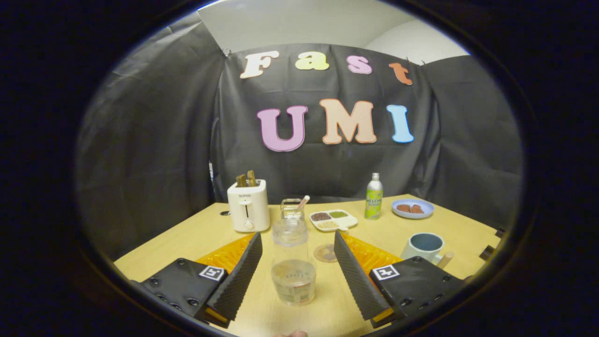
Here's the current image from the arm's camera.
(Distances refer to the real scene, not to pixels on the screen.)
How far is pixel (271, 62) away from pixel (409, 119)?
Answer: 1065 millimetres
How far is pixel (191, 232) away from pixel (242, 159)?
Answer: 540 millimetres
How far is pixel (400, 132) away from pixel (275, 191)?
Answer: 904 millimetres
How far back is pixel (400, 132) relative to pixel (191, 232), as seen by the camera?
Answer: 456 millimetres
How much distance separates the camera from pixel (242, 159)?
Answer: 813 millimetres
Could you estimate how far pixel (427, 199) is from the camera?
Answer: 848 millimetres
How far is pixel (271, 62) from me, looking through this camera?
Answer: 759 millimetres
